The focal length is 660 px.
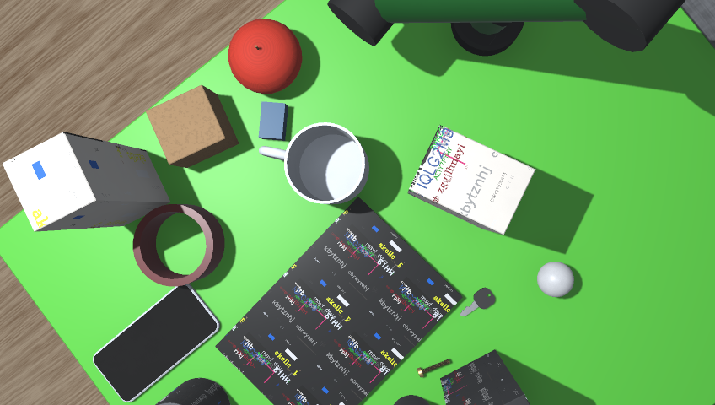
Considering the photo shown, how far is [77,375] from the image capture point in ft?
5.805

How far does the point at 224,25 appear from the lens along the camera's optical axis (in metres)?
1.750

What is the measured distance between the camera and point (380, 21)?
2.006ft

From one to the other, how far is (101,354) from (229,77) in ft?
1.197

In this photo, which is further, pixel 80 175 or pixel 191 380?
pixel 191 380

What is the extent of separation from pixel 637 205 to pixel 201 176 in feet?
1.667

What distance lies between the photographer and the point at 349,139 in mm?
773

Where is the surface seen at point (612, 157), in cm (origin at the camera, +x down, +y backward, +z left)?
(-5.2, -75.7, -29.3)

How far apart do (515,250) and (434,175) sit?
0.208 meters

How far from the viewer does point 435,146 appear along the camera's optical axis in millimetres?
608

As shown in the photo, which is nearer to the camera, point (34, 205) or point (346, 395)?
point (34, 205)

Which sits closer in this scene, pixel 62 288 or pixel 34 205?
pixel 34 205

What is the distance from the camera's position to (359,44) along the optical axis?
778mm

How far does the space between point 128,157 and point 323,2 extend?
28.7 cm

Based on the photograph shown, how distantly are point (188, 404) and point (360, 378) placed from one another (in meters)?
0.194

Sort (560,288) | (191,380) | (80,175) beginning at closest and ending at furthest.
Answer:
1. (80,175)
2. (560,288)
3. (191,380)

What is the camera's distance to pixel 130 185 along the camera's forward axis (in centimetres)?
69.3

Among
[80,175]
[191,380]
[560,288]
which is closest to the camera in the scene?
[80,175]

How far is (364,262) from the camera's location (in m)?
0.763

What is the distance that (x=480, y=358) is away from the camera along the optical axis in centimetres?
76.0

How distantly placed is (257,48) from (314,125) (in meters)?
0.104

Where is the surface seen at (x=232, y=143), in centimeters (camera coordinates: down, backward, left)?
(-6.9, -76.3, 14.5)

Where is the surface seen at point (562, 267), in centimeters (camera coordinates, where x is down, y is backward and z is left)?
(7.1, -72.8, -22.7)
